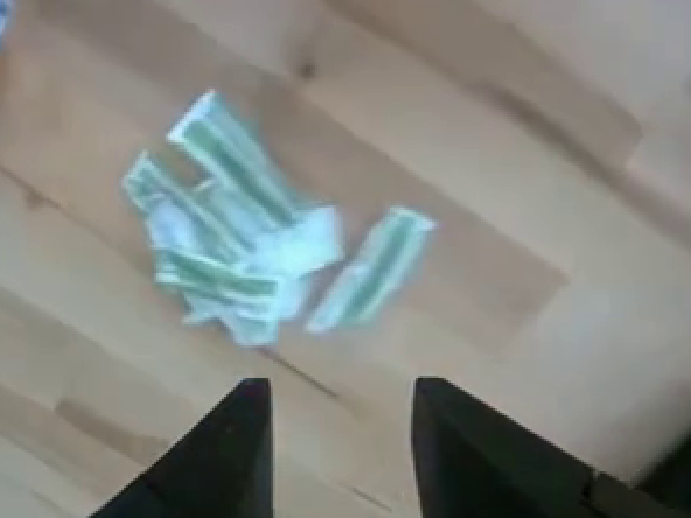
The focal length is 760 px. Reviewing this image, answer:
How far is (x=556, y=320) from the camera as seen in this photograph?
0.30 metres

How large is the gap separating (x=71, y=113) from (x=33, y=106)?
15 millimetres

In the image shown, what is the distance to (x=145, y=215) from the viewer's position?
0.29m

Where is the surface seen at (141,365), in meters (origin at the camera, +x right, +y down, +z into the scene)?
(-0.086, 0.045, 0.313)

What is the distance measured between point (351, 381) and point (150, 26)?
6.15 inches

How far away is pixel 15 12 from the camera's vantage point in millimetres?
267

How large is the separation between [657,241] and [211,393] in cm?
18.4

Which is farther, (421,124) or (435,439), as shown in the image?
(421,124)

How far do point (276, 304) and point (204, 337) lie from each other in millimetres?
35

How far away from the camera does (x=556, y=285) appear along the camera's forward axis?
29.3cm

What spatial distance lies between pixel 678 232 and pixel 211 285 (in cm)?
17.4

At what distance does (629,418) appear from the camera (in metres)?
0.31

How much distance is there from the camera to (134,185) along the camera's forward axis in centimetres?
28.4

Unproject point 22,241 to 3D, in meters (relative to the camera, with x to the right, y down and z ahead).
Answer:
(-0.130, -0.007, 0.297)

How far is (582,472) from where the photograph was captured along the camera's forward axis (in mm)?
78

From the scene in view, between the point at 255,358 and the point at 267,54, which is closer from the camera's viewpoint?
the point at 267,54

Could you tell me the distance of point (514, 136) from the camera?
274mm

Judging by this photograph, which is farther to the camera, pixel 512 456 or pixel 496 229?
pixel 496 229

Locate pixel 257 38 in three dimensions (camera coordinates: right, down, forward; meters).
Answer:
(-0.031, -0.077, 0.266)

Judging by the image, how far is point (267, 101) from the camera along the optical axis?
10.77 inches

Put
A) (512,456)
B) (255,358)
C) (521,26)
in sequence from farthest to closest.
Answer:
1. (255,358)
2. (521,26)
3. (512,456)

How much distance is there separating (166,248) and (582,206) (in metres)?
0.15

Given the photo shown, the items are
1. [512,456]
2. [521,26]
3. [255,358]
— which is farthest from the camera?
[255,358]
